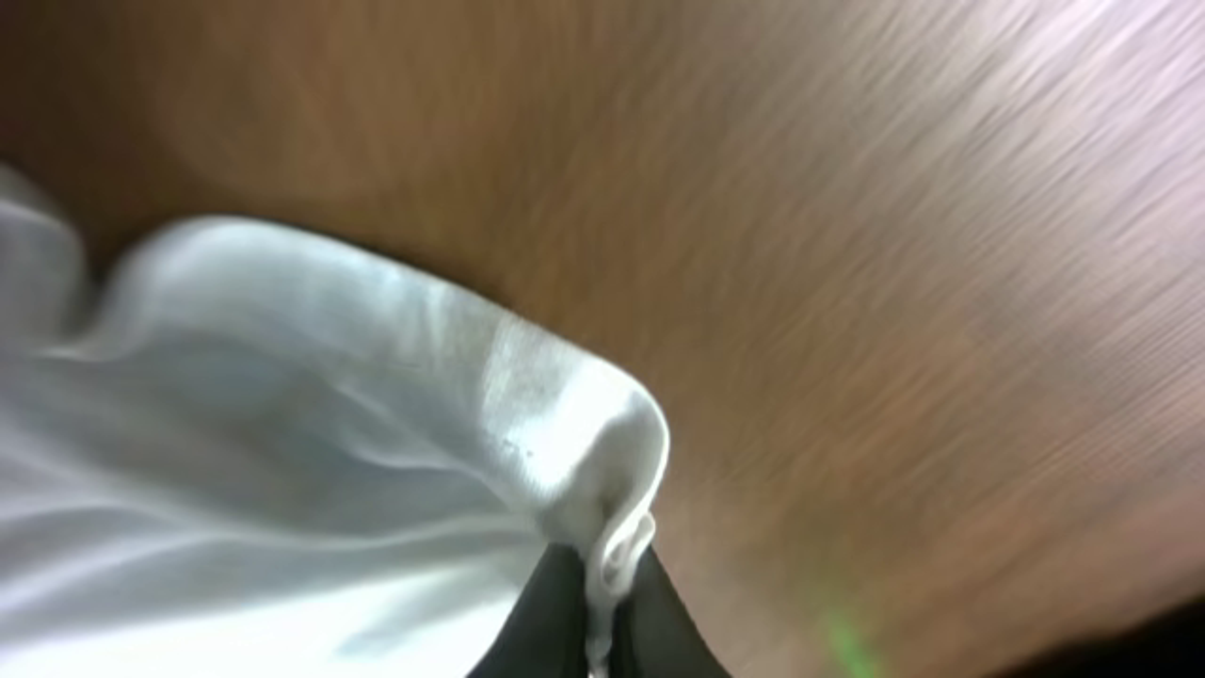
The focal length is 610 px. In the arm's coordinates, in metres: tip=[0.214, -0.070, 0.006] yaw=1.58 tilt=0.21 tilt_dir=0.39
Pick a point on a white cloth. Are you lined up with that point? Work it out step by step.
White cloth: at (307, 441)
Where the gripper would land: (592, 516)
Error right in the picture: about -0.045 m
Error up in the picture: about 0.014 m
Picture right, in the arm's axes = (cos(yaw), sin(yaw)) = (cos(1.58), sin(1.58)) = (-0.009, 1.000)
Picture up, in the arm's axes = (-sin(yaw), cos(yaw)) = (-1.000, -0.009)
Move = error right * picture right + error up * picture up = -0.045 * (-0.009, 1.000) + 0.014 * (-1.000, -0.009) = (-0.014, -0.045) m
Goal = tip + move = (0.214, -0.070) + (-0.014, -0.045) = (0.200, -0.115) m
Length of the move = sqrt((-0.014)^2 + (-0.045)^2) = 0.047 m
Lined up (within 0.02 m)? 0.047 >= 0.02, so no
